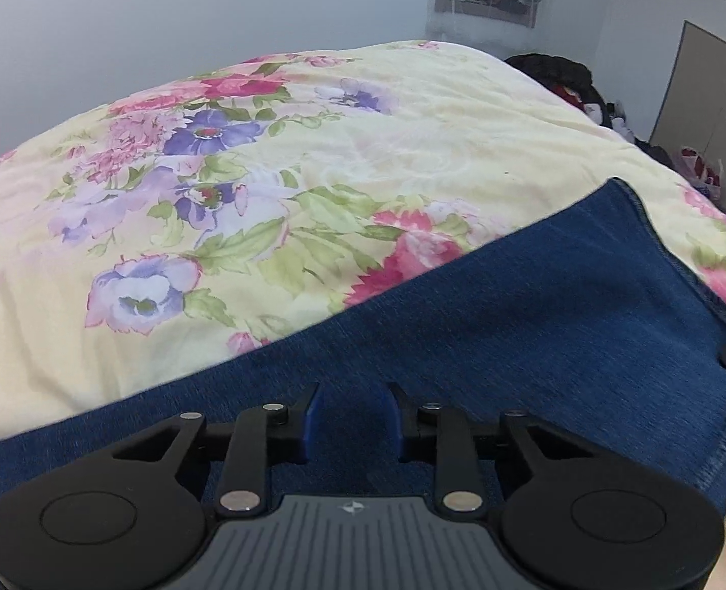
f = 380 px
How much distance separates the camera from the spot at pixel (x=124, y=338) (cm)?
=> 18.4
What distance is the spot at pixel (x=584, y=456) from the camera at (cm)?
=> 7.2
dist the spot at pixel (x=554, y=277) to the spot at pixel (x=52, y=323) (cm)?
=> 31.2
